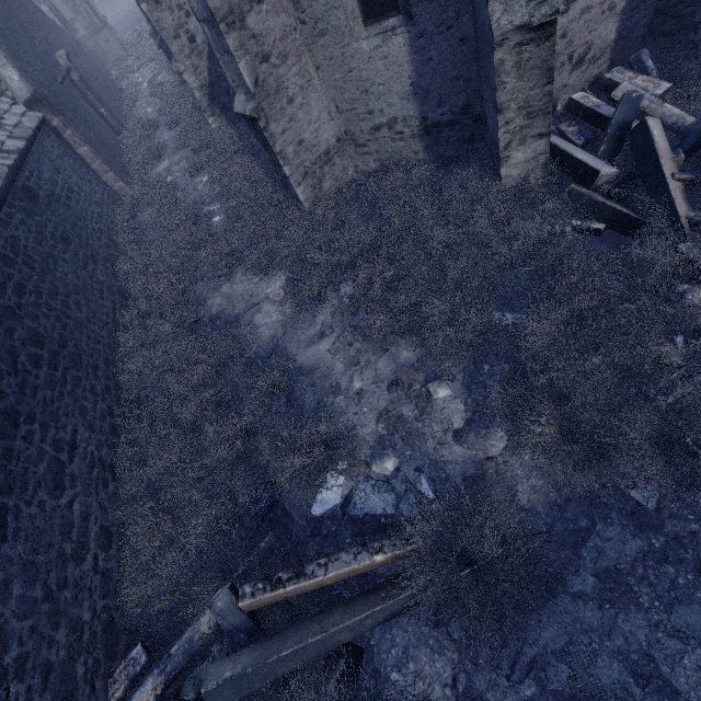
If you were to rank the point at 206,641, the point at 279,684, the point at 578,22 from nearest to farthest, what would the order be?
the point at 279,684 < the point at 206,641 < the point at 578,22

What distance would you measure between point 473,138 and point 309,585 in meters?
6.68

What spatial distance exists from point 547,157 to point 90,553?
7594mm

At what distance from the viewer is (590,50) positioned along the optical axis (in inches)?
204

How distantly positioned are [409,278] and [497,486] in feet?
9.08

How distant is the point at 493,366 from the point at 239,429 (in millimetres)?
3504

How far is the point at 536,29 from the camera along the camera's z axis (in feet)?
11.9

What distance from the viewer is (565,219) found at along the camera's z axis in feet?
14.6

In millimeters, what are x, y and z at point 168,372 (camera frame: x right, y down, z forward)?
(-3238, 399, 6223)

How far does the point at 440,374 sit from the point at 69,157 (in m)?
12.4

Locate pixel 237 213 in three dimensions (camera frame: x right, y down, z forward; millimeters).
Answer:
(-2504, -3036, 7742)

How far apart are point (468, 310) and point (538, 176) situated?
2211mm

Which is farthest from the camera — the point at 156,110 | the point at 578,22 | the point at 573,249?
the point at 156,110

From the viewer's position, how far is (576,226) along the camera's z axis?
452cm

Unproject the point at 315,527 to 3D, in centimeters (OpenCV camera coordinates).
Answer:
(-39, 200, 396)

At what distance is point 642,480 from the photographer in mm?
3076

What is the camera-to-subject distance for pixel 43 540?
3791 millimetres

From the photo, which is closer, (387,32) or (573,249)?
(573,249)

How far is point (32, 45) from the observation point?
41.3 feet

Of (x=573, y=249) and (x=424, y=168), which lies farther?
(x=424, y=168)

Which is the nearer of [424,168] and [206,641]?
[206,641]

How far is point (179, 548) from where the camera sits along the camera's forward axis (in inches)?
161

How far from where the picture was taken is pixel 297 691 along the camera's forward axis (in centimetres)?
309
